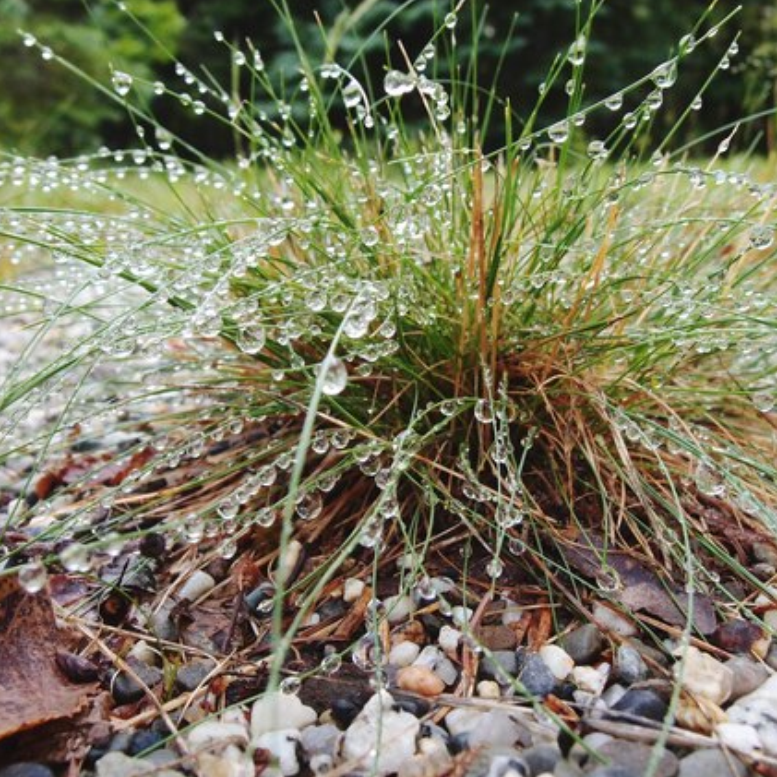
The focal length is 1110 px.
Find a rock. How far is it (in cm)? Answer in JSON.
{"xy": [382, 735], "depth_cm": 25.6}
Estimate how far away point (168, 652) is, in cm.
29.0
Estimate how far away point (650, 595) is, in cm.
29.6
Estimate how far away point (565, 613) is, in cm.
29.7
